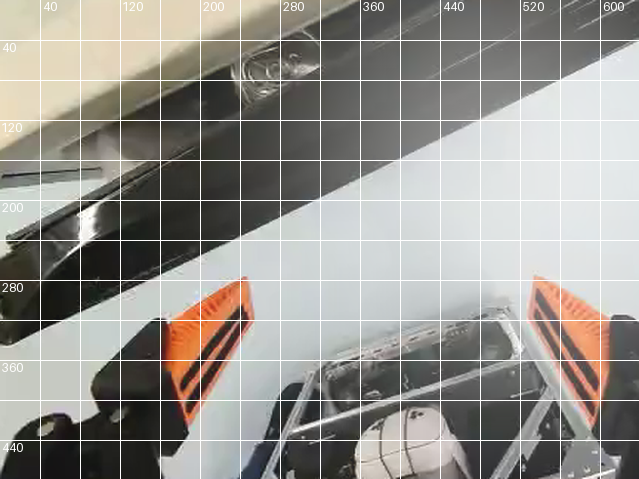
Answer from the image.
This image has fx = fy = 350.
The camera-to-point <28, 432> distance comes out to 12.0 cm.
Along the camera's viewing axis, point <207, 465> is 121.3 cm out.
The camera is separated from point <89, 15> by 12.7 cm.
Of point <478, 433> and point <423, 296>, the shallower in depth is point <478, 433>.
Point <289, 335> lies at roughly 103.9 cm from the camera.
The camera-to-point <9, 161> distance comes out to 16.1 cm.
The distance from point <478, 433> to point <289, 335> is 56.6 cm.
